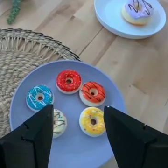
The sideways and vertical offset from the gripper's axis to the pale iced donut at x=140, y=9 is 18.3 centimeters right and 11.2 centimeters up.
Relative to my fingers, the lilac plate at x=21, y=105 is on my left.
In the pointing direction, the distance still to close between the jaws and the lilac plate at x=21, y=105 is 14.2 centimeters.
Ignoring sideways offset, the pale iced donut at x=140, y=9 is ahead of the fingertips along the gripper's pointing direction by 35.0 centimeters.
